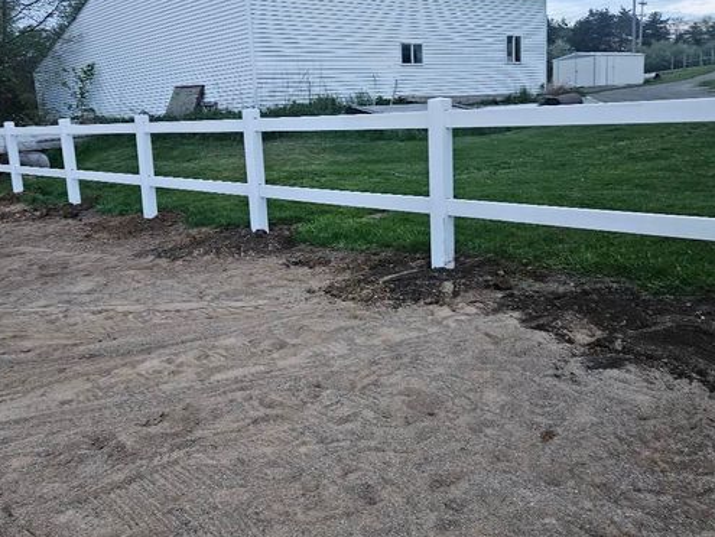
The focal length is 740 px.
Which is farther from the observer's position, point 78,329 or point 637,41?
point 637,41

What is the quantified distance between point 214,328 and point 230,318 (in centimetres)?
21

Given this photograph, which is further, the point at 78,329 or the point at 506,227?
the point at 506,227

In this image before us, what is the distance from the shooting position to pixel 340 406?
139 inches

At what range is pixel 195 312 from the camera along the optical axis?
514 centimetres

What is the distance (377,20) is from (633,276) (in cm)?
2044

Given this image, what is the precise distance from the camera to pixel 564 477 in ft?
9.49

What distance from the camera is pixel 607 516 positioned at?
2637 mm

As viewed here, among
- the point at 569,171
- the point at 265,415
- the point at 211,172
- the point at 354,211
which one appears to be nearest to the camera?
the point at 265,415

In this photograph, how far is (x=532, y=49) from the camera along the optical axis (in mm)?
29713

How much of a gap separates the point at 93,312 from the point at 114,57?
2355 centimetres

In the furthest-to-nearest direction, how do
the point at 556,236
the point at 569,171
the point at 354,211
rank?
the point at 569,171, the point at 354,211, the point at 556,236

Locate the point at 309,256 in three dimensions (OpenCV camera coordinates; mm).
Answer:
(-426, -110, 6595)

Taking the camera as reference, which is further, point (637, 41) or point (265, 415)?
point (637, 41)

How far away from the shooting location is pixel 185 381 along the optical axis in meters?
3.91

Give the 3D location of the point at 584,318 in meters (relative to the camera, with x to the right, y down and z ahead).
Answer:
(1.35, 0.30, 4.54)

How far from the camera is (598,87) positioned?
131ft

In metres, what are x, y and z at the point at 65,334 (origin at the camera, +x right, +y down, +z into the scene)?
(-1.92, 0.43, 4.81)

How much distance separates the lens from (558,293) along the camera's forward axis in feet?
16.4

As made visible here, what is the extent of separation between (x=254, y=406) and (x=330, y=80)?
2031 cm

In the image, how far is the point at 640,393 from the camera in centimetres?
355

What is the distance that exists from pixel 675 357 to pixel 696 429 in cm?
76

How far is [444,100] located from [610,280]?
5.78 ft
